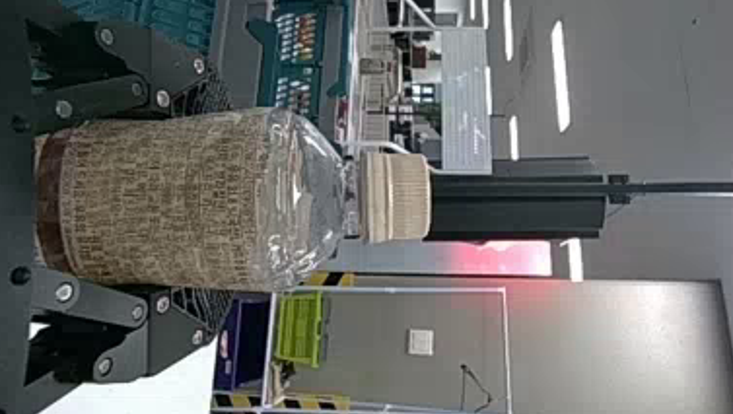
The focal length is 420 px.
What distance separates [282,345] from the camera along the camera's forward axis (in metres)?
2.008

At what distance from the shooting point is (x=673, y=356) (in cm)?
203.8

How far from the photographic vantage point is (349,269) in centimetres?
239.2

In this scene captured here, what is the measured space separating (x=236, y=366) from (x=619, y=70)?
3.475m

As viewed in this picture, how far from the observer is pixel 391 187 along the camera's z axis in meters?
0.148

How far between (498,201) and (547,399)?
115.8 centimetres

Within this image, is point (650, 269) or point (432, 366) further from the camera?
point (650, 269)

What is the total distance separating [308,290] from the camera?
2069 millimetres

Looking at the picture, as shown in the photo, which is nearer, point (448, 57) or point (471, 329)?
point (448, 57)

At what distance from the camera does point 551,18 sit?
5112 mm

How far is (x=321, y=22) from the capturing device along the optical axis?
0.692 metres

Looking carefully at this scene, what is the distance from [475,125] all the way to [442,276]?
3.172 ft

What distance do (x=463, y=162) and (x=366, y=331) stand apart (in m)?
1.111

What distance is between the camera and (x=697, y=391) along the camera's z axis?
6.517 ft

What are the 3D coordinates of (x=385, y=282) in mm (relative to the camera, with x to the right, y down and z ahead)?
(110, 422, 2359)

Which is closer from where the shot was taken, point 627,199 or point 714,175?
point 627,199

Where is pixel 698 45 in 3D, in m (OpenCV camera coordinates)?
(1.922, -0.933, 2.308)

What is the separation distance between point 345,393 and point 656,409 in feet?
5.056

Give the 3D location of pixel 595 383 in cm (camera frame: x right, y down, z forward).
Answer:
(114.8, 88.7, 206.1)

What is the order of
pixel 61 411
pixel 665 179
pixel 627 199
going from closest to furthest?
pixel 61 411 → pixel 627 199 → pixel 665 179

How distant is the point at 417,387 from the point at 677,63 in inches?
98.45

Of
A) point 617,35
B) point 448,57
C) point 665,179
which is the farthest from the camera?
point 617,35

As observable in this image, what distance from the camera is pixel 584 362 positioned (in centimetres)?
209.0
